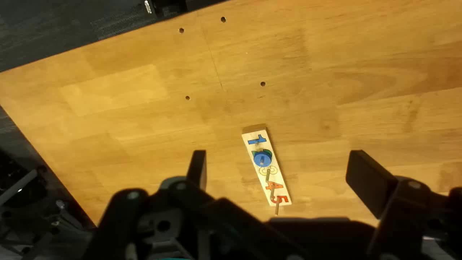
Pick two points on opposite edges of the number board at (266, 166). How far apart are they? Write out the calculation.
Actual span: about 5.5 cm
Edge pixels: (255, 171), (278, 163)
Apparent span = sqrt((278 - 255)^2 + (171 - 163)^2) = 24 px
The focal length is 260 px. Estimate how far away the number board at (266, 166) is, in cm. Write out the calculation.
Distance = focal length * actual span / apparent span = 260 * 5.5 / 24 = 59.6 cm
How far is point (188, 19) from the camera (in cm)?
45.8
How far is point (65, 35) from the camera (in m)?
1.37
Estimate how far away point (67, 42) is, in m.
1.39
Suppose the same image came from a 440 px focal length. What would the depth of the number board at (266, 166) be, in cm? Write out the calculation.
Distance = focal length * actual span / apparent span = 440 * 5.5 / 24 = 100.8 cm
